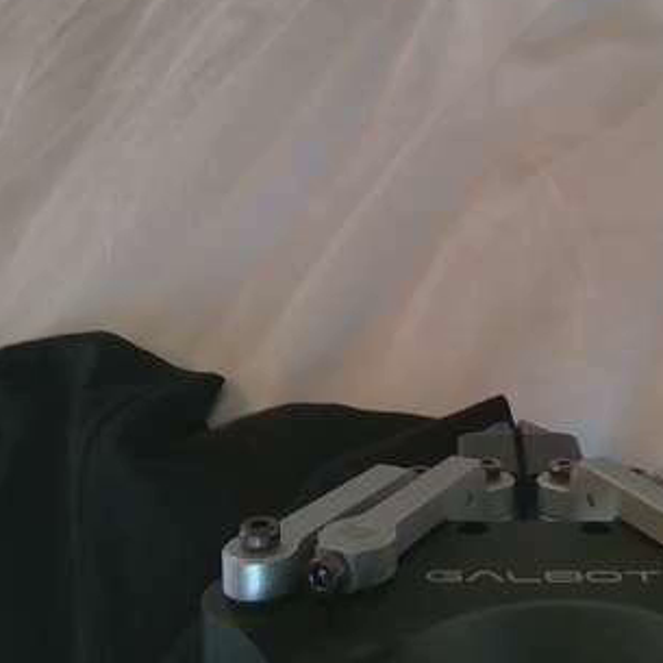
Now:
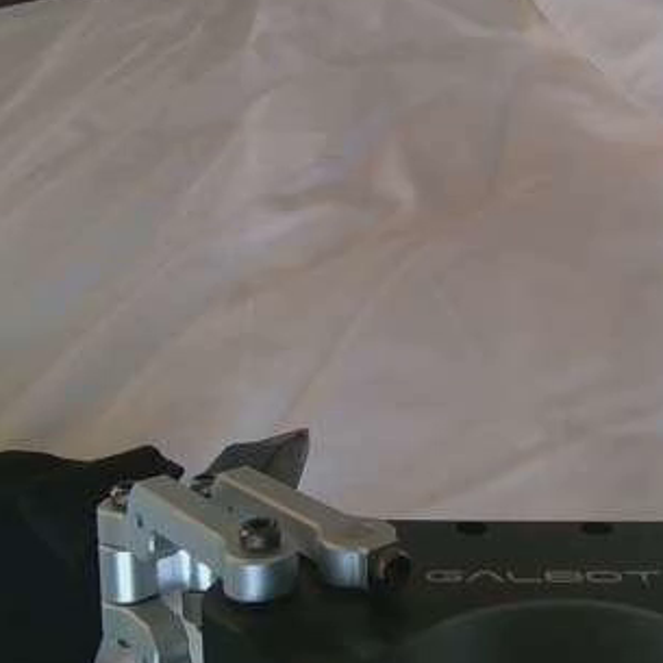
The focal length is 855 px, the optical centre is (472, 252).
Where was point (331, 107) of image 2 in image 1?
out of view
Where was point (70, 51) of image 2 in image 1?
out of view
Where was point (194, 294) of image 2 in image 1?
[457, 180]
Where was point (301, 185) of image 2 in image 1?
[550, 30]
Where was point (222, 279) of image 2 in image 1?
[490, 156]
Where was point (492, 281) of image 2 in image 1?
out of view
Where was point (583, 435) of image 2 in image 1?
out of view
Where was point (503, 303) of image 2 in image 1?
out of view
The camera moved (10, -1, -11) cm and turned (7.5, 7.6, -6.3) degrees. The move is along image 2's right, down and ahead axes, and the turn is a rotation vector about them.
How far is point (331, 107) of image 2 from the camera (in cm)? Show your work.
Same point in image 1: out of view, so can't triangulate
Depth: about 63.4 cm
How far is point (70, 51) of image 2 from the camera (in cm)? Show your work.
Same point in image 1: out of view, so can't triangulate
Depth: about 101.0 cm
